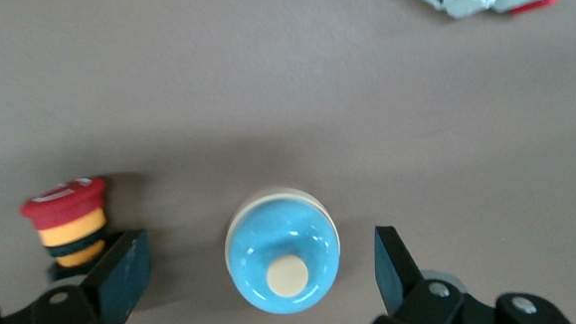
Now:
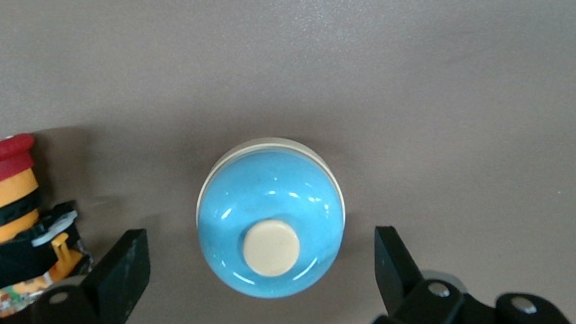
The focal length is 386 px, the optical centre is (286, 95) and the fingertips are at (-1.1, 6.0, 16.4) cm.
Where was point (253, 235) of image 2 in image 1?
[274, 266]
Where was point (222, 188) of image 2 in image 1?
[249, 228]
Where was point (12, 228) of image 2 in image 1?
[87, 252]
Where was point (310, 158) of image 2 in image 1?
[314, 205]
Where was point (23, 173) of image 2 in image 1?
[97, 211]
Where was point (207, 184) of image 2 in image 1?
[236, 223]
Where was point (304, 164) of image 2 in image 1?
[310, 211]
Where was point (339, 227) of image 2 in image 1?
[336, 258]
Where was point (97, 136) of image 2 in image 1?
[150, 180]
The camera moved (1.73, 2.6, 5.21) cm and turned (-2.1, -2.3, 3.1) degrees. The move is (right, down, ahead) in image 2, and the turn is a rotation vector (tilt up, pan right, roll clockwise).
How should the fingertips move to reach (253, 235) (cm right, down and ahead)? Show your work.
Same point in image 1: (274, 266)
Lens distortion: small
Without the rotation = (274, 266) rotated by (2.1, 2.3, -3.1) degrees = (298, 249)
Parallax in x = 298 - 253 = 45 px
Pixels from centre = 298 - 286 = 12 px
Depth = (focal length * move right - pixels from centre * move ahead) / parallax = (386 * 1.73 - 12 * 5.21) / 45 = (667.78 - 62.52) / 45 = 605.26 / 45 = 13.5 cm
Right of the camera = (x - centre x) * depth / focal length = (253 - 286) * 13.5 / 386 = -1.2 cm
Down from the camera = (y - centre y) * depth / focal length = (235 - 95) * 13.5 / 386 = 4.9 cm
From the fingertips = (right, down, depth) - fingertips = (-1.2, 4.9, 13.5) - (-1.1, 6.0, 16.4) = (-0.1, -1.1, -2.9) cm
Is that point where the fingertips would close? maybe
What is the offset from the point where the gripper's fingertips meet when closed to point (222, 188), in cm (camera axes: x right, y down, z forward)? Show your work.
Same point in image 1: (249, 228)
Lens distortion: small
Without the rotation = (249, 228) rotated by (2.1, 2.3, -3.1) degrees = (272, 213)
Parallax in x = 272 - 222 = 50 px
Pixels from centre = 272 - 286 = -14 px
Depth = (focal length * move right - pixels from centre * move ahead) / parallax = (386 * 1.73 - (-14) * 5.21) / 50 = (667.78 - (-72.94)) / 50 = 740.72 / 50 = 14.8 cm
Right of the camera = (x - centre x) * depth / focal length = (222 - 286) * 14.8 / 386 = -2.5 cm
Down from the camera = (y - centre y) * depth / focal length = (188 - 95) * 14.8 / 386 = 3.6 cm
From the fingertips = (right, down, depth) - fingertips = (-2.5, 3.6, 14.8) - (-1.1, 6.0, 16.4) = (-1.4, -2.4, -1.6) cm
Is that point where the fingertips would close? no
